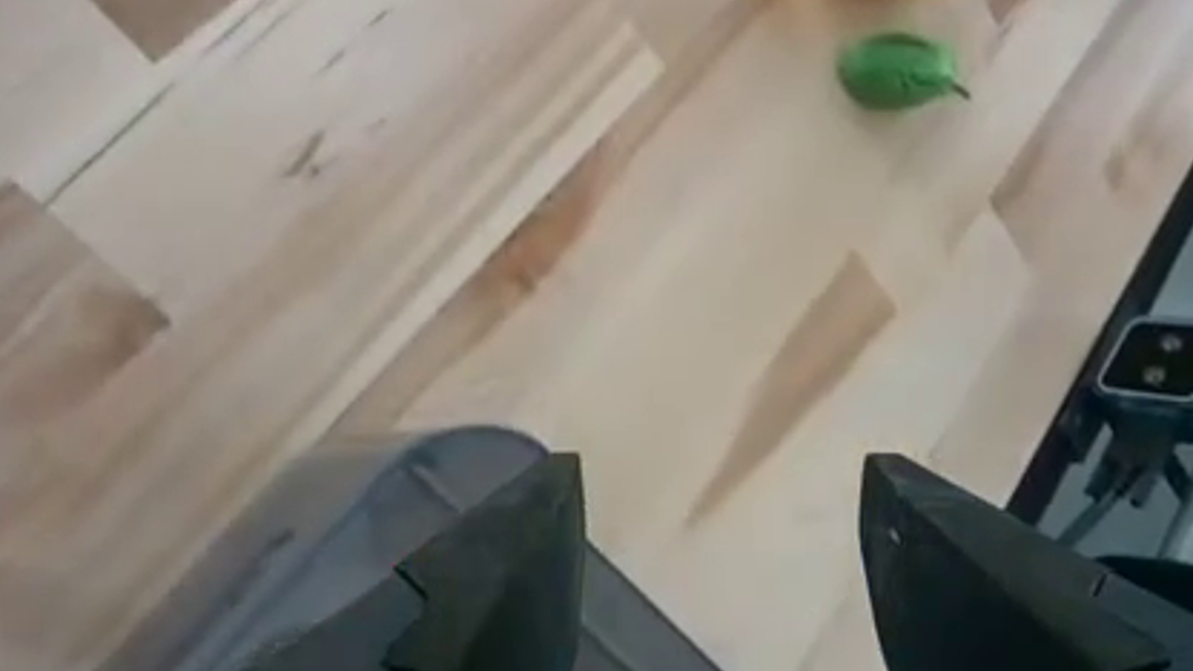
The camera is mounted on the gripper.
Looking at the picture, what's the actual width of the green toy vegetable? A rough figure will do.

3cm.

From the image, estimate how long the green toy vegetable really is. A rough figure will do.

4cm.

